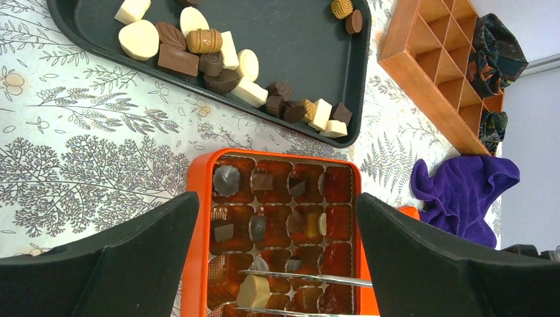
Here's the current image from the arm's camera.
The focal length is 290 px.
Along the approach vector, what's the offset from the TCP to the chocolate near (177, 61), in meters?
That'd be 0.158 m.
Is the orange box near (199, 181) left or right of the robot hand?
I'm going with left.
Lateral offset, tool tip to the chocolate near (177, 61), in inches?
Estimate: 3.7 in to the left.
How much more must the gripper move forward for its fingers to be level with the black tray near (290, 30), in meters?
The black tray near (290, 30): 0.280 m.
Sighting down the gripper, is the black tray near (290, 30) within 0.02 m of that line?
No.
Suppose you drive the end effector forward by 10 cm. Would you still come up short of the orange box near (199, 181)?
No.
